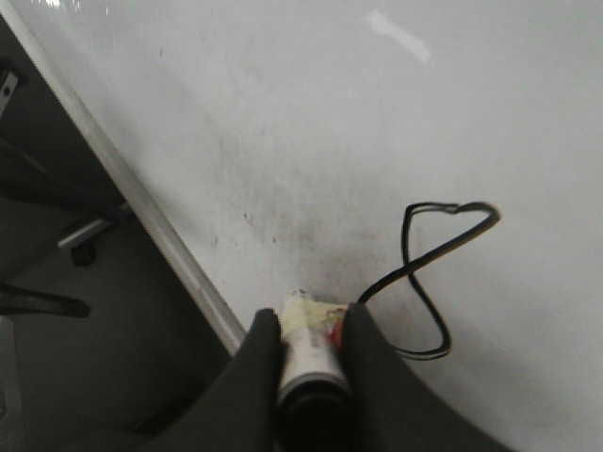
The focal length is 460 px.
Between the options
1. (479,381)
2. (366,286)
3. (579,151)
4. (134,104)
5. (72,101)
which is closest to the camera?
(579,151)

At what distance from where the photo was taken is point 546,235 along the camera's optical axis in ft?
0.580

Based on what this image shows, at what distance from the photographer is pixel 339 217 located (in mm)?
230

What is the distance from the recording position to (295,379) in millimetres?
83

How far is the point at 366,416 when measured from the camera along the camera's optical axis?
0.225 feet

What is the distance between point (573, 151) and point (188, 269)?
23.3cm

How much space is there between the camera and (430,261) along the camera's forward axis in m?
0.201

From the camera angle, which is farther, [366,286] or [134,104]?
[134,104]

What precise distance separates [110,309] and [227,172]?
3.509ft

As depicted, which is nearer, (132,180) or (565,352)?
(565,352)

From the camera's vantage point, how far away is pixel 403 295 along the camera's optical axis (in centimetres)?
21.2

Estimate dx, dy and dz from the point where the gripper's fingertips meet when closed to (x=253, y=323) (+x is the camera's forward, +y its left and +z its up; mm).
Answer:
(-16, 12, 8)

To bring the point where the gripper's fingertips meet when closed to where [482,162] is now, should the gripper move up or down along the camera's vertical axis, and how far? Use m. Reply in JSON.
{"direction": "up", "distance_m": 0.054}

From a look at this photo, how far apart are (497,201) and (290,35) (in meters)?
0.134

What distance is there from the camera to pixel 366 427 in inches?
2.60

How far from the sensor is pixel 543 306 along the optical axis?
0.179 meters

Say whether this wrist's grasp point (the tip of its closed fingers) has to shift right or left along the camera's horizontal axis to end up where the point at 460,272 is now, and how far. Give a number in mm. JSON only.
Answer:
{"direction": "right", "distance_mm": 64}

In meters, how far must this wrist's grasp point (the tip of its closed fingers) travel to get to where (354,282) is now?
0.114

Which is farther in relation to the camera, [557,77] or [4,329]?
[4,329]

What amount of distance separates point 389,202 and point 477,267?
47mm

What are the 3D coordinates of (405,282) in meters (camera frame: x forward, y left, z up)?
(0.210, -0.046, -0.030)

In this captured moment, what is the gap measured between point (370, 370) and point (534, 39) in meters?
0.153

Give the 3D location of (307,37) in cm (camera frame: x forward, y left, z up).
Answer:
(23.5, -0.1, 9.1)

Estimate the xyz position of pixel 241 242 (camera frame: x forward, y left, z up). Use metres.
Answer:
(0.278, 0.038, -0.016)

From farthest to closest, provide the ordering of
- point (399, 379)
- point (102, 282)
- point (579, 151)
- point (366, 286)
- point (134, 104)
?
point (102, 282) → point (134, 104) → point (366, 286) → point (579, 151) → point (399, 379)

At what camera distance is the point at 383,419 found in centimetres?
6.6

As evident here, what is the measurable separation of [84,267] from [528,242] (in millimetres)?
1282
